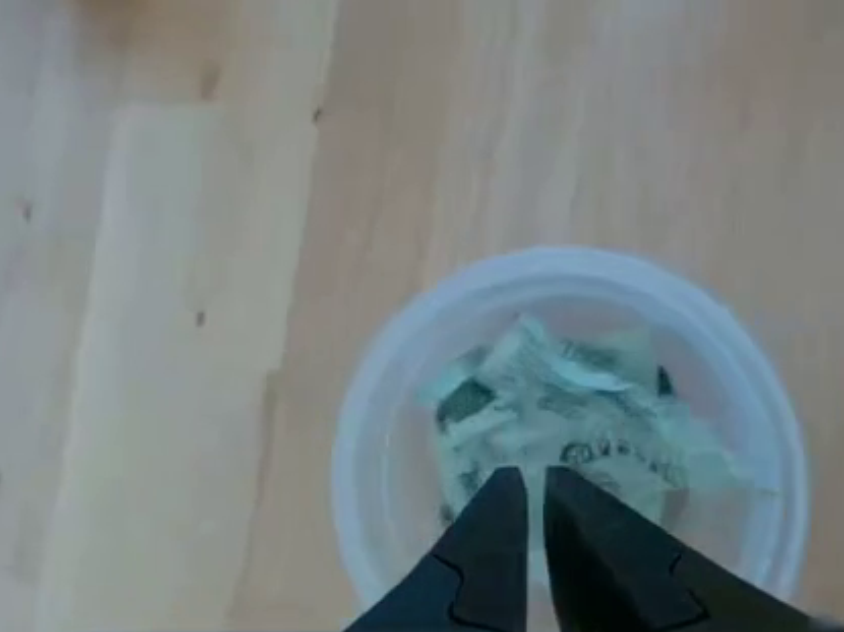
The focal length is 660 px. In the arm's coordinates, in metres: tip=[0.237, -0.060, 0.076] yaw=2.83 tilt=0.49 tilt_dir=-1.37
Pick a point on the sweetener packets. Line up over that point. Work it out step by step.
Sweetener packets: at (568, 423)
Where the gripper would land: (580, 458)
Error right in the picture ~ 0.000 m
Error up in the picture ~ 0.010 m
Picture right, in the arm's axes = (cos(yaw), sin(yaw)) = (cos(2.83), sin(2.83)) = (-0.952, 0.307)
Picture up, in the arm's axes = (-sin(yaw), cos(yaw)) = (-0.307, -0.952)
Move = error right * picture right + error up * picture up = 0.000 * (-0.952, 0.307) + 0.010 * (-0.307, -0.952) = (-0.003, -0.010) m
Target = tip + move = (0.237, -0.060) + (-0.003, -0.010) = (0.234, -0.070) m
Length of the move = sqrt((-0.003)**2 + (-0.010)**2) = 0.010 m
Lined up before the move (within 0.02 m)? 0.010 < 0.02, so yes
